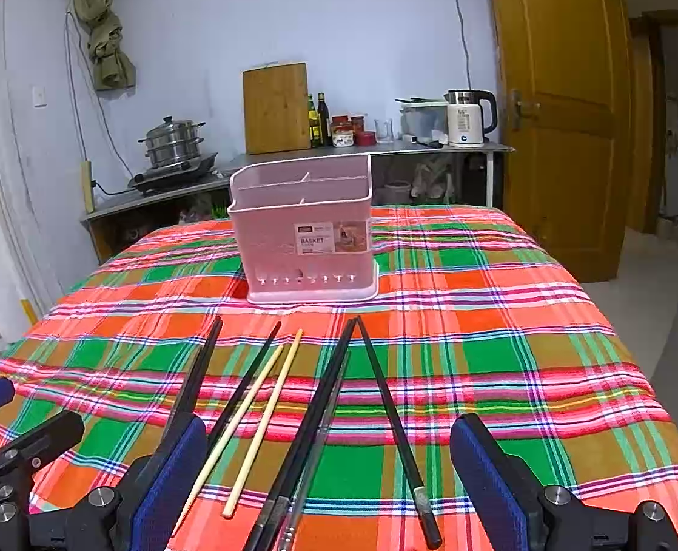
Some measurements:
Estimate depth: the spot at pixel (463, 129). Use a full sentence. Measured from the camera, the spot at pixel (463, 129) is 4.4 feet away.
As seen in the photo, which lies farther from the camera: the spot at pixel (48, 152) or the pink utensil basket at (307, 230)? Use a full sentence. Of the spot at pixel (48, 152) and the pink utensil basket at (307, 230), the one sitting further away is the spot at pixel (48, 152).
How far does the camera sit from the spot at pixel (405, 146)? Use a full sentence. The z-distance from the camera to the spot at pixel (405, 146) is 4.9 feet.
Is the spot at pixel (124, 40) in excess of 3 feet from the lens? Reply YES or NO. YES.
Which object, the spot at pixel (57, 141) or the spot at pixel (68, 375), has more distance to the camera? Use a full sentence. When the spot at pixel (57, 141) and the spot at pixel (68, 375) are compared by camera distance, the farther is the spot at pixel (57, 141).
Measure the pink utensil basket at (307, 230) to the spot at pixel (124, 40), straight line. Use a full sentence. The segment joining the pink utensil basket at (307, 230) and the spot at pixel (124, 40) has a length of 6.5 feet.
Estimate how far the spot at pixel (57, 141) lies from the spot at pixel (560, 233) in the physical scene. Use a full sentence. Measured in 3D, the distance from the spot at pixel (560, 233) to the spot at pixel (57, 141) is 7.7 feet.
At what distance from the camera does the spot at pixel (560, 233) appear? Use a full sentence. The spot at pixel (560, 233) lies at roughly 5.4 feet from the camera.
